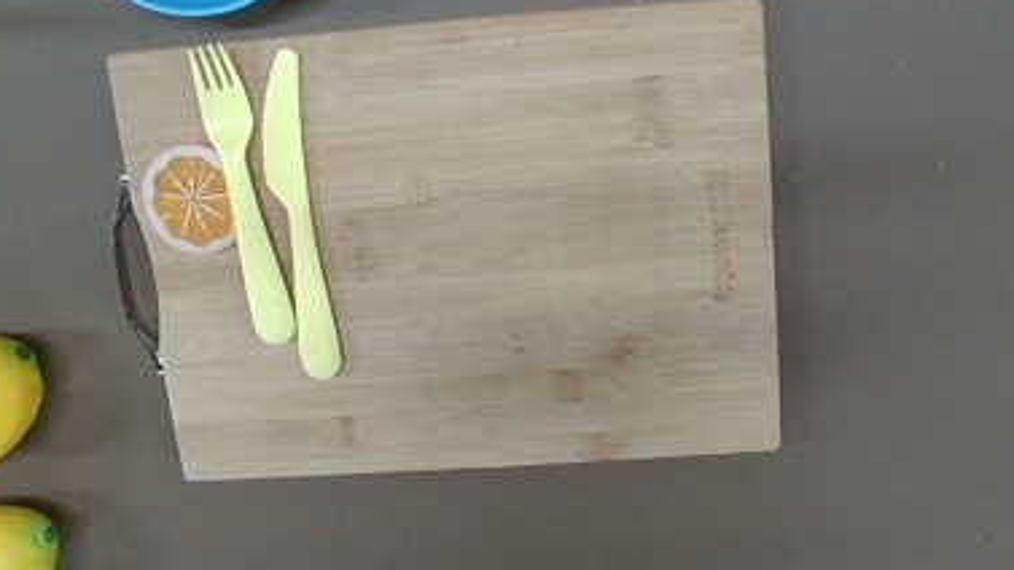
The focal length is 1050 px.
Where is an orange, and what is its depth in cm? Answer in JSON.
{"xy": [186, 205], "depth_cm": 54.1}
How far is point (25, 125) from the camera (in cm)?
55.6
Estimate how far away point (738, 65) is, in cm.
50.8
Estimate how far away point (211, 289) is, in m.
0.55
